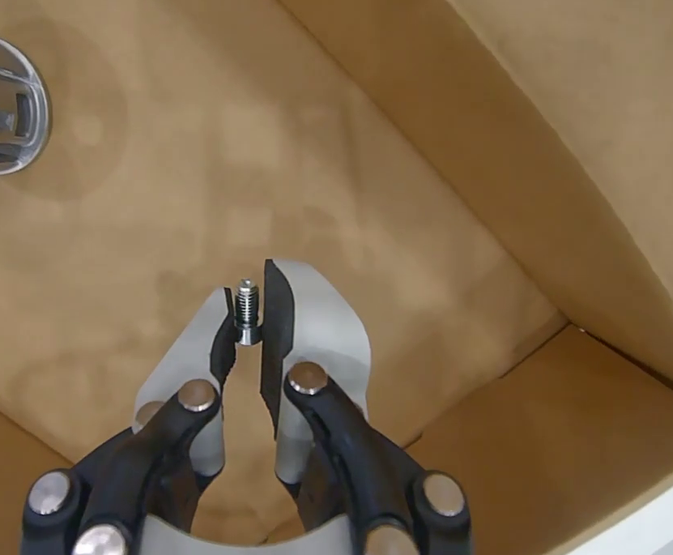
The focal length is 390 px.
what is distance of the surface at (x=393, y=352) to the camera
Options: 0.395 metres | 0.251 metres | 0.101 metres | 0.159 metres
0.159 metres
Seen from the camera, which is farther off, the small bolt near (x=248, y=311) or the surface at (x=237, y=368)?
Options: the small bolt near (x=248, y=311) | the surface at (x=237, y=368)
the surface at (x=237, y=368)
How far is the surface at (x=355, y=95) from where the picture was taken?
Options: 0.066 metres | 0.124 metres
0.124 metres
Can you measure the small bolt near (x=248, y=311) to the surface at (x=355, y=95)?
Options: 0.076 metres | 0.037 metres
0.076 metres
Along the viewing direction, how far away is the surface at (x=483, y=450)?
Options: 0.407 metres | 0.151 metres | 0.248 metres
0.151 metres
